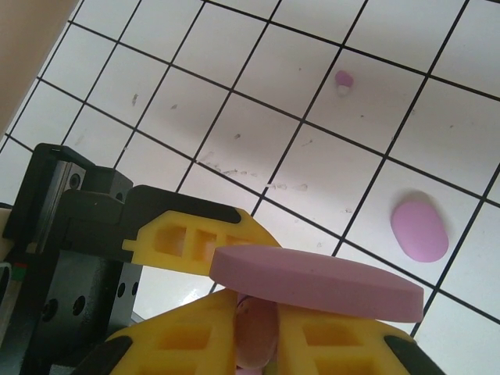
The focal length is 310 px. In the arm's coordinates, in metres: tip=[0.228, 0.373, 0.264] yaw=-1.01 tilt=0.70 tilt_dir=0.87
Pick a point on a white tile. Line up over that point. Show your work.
White tile: at (289, 64)
Going straight down, the gripper lands at: (256, 304)
Error right in the image ≈ -0.014 m (as if seen from straight overhead; perspective puts the point's pixel right of the landing spot)
Error up in the image ≈ 0.239 m
Image right, in the arm's axes = (cos(yaw), sin(yaw)) = (cos(-1.01), sin(-1.01)) = (0.532, -0.847)
Image up, in the arm's axes = (-sin(yaw), cos(yaw)) = (0.847, 0.532)
Move = error right × image right + error up × image up = -0.014 × (0.532, -0.847) + 0.239 × (0.847, 0.532) = (0.195, 0.139) m
New position = tip + move = (0.228, 0.373) + (0.195, 0.139) = (0.423, 0.512) m
Length of the move = √(0.195² + 0.139²) = 0.239 m
Lined up to begin with (within 0.02 m)? 0.239 ≥ 0.02, so no
